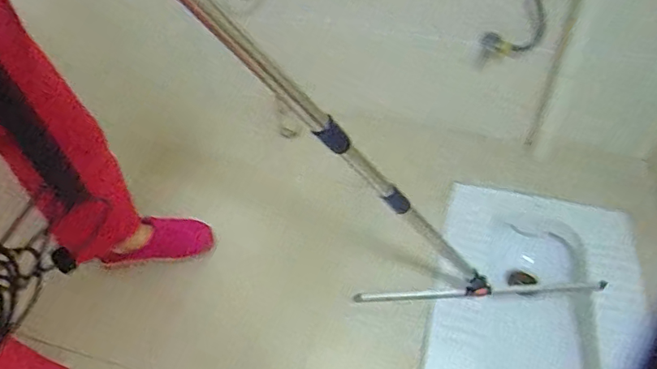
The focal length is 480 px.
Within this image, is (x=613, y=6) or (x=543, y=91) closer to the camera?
(x=613, y=6)

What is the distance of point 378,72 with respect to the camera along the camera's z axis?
4.359 ft

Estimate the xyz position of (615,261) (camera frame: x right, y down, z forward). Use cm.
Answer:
(62.7, 16.7, 105.5)

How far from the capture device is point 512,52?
1165mm

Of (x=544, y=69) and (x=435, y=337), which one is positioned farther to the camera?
(x=544, y=69)

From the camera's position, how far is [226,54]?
4.249 feet

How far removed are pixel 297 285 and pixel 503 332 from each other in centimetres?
43.4

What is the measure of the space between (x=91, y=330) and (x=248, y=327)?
0.297m

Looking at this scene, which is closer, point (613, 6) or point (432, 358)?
point (432, 358)

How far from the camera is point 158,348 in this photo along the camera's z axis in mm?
928

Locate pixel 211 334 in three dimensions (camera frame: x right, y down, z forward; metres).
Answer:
(-0.235, 0.300, 0.972)

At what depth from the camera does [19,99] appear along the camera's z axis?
0.456m

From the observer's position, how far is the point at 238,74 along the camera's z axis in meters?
1.310

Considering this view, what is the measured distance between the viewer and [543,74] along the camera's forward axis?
1.165 m

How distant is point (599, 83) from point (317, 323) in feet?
2.865

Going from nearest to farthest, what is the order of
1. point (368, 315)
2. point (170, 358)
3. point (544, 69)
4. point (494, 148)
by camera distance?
1. point (170, 358)
2. point (368, 315)
3. point (544, 69)
4. point (494, 148)

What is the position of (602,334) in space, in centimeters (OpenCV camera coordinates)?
(53.8, 29.4, 95.3)

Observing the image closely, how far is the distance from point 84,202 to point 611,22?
3.629ft

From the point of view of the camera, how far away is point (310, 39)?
4.322ft

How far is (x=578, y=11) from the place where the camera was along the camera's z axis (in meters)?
1.028

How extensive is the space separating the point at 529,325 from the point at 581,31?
0.666 meters

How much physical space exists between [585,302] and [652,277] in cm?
16.7

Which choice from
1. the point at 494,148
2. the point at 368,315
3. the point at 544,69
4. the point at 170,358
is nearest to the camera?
the point at 170,358
